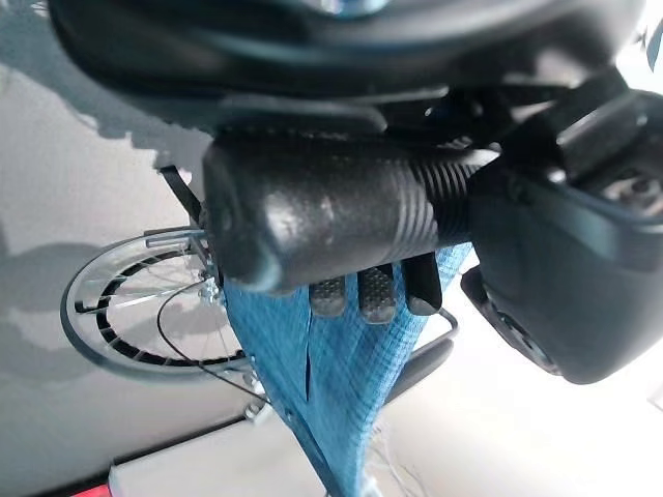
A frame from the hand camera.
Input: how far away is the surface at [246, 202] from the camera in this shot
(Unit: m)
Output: Roughly 0.054 metres.
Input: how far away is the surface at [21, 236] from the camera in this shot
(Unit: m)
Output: Roughly 0.602 metres.
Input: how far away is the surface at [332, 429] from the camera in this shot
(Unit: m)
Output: Roughly 0.206 metres.
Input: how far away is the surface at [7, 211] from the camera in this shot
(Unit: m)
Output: Roughly 0.570 metres.
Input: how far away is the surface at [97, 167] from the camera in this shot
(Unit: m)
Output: Roughly 0.623 metres.
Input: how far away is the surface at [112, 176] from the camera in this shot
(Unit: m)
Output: Roughly 0.644 metres.
